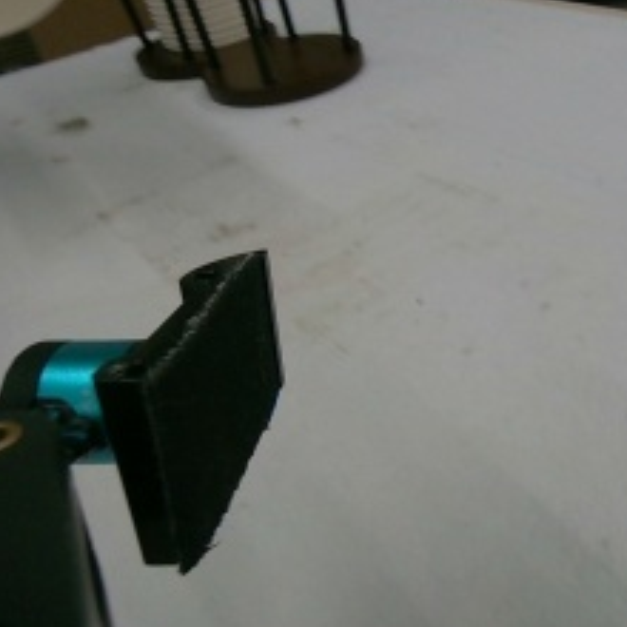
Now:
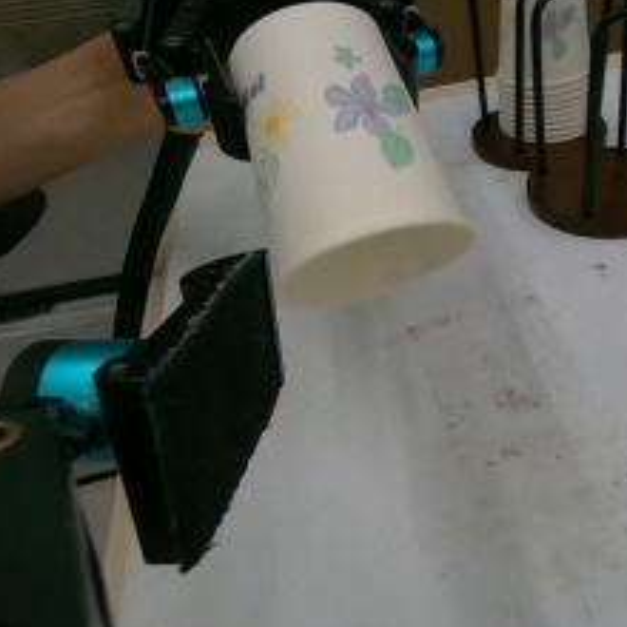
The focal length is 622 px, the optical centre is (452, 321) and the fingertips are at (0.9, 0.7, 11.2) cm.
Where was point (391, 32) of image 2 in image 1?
out of view
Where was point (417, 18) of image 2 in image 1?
out of view
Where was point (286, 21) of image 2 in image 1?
out of view
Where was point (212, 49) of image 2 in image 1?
out of view
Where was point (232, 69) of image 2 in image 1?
out of view
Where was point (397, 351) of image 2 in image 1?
[90, 235]
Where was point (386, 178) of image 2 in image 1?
out of view
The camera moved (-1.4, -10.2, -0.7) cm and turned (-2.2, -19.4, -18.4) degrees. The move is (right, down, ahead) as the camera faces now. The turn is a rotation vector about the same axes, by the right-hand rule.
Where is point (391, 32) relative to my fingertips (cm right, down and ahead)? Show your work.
Same point in image 1: out of view, so can't triangulate
Depth ≈ 24.0 cm
Right of the camera = (x - centre x) × depth / focal length = (391 - 452) × 24.0 / 622 = -2.4 cm
Down from the camera = (y - centre y) × depth / focal length = (32 - 321) × 24.0 / 622 = -11.2 cm
Offset = (right, down, depth) - fingertips = (-2.4, -11.2, 24.0) - (0.9, 0.7, 11.2) = (-3.3, -11.9, 12.8) cm
Between the fingers? no
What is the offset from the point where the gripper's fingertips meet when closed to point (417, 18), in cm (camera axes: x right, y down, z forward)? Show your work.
Same point in image 1: out of view, so can't triangulate
Depth ≈ 24.8 cm
Right of the camera = (x - centre x) × depth / focal length = (417 - 452) × 24.8 / 622 = -1.4 cm
Down from the camera = (y - centre y) × depth / focal length = (18 - 321) × 24.8 / 622 = -12.1 cm
Offset = (right, down, depth) - fingertips = (-1.4, -12.1, 24.8) - (0.9, 0.7, 11.2) = (-2.3, -12.8, 13.6) cm
Between the fingers? no
